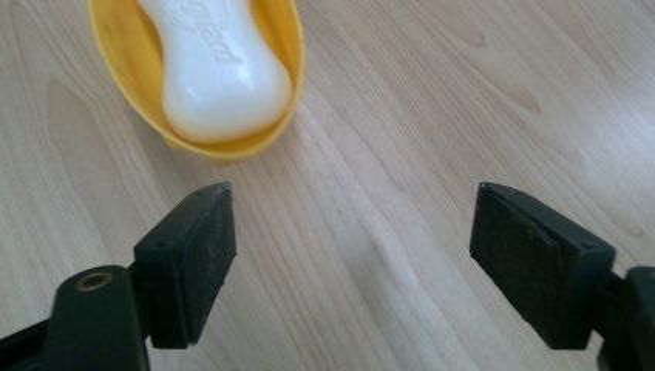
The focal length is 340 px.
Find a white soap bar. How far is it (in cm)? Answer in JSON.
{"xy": [226, 96], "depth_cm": 12.4}
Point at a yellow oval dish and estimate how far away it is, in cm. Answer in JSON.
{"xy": [124, 27], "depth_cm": 14.4}
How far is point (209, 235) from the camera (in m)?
0.082
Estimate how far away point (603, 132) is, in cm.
18.8
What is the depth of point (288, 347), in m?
0.153
